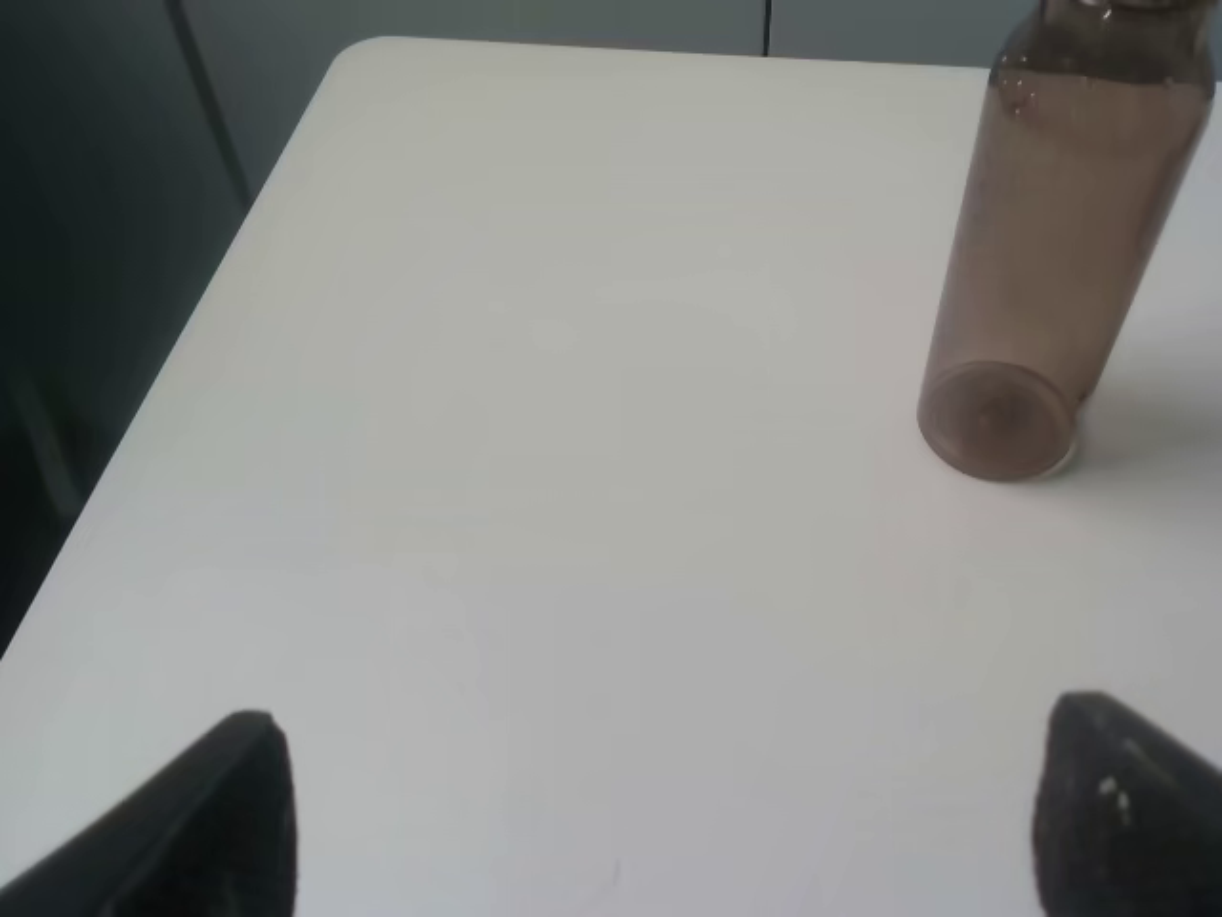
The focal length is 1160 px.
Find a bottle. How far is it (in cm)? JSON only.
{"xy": [1100, 86], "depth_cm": 32.0}
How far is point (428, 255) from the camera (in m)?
0.548
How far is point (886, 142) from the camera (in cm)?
59.6
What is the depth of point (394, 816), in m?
0.371
